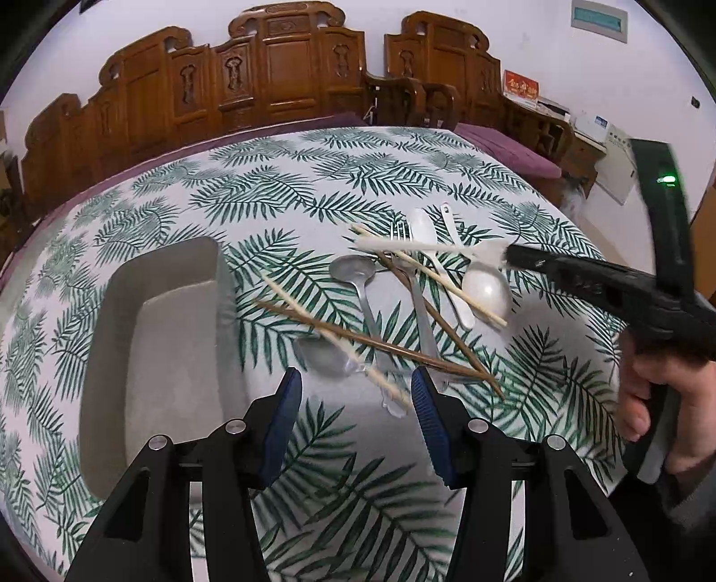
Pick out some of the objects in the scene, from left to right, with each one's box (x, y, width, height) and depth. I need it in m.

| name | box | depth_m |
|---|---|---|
| gray plastic tray | [79, 237, 169, 262] | 0.192 |
| wooden chopstick | [254, 300, 235, 81] | 0.223 |
| wooden chopstick | [261, 274, 151, 136] | 0.198 |
| metal spoon | [329, 255, 76, 161] | 0.264 |
| wooden chopstick | [375, 251, 130, 149] | 0.209 |
| metal fork | [390, 219, 62, 173] | 0.310 |
| metal spoon | [440, 203, 72, 115] | 0.237 |
| purple seat cushion | [454, 123, 108, 56] | 0.820 |

